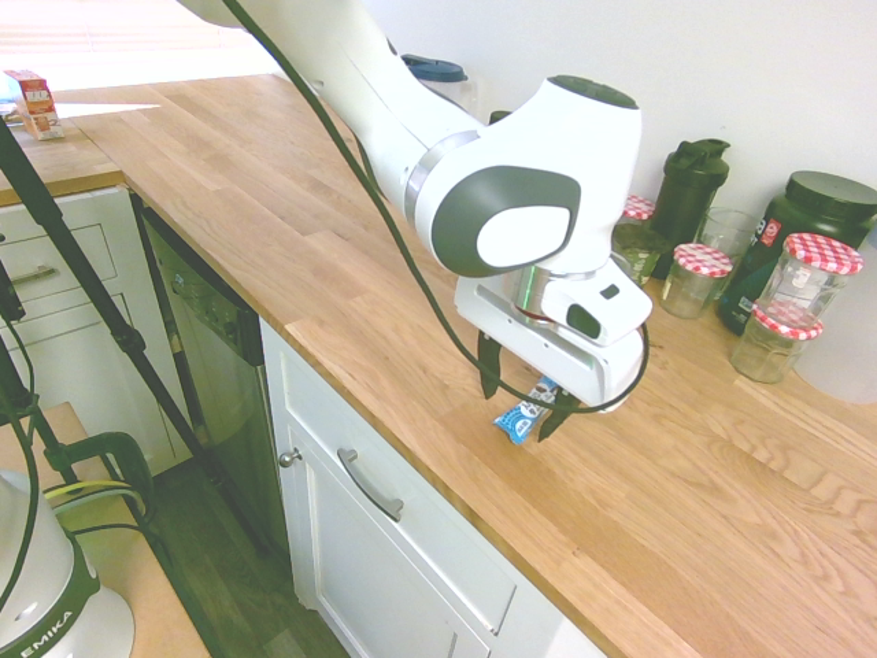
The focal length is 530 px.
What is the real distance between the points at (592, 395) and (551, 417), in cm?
7.5
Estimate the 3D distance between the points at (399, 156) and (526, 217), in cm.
11.3
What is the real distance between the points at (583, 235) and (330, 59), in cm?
21.6
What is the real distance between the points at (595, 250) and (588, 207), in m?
0.04
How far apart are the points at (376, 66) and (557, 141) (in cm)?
13.7
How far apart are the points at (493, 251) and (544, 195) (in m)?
0.05
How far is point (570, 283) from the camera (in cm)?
43.0
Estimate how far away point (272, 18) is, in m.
0.25
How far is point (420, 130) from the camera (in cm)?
39.2
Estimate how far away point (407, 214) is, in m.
0.39
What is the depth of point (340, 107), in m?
0.38
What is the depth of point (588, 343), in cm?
44.1
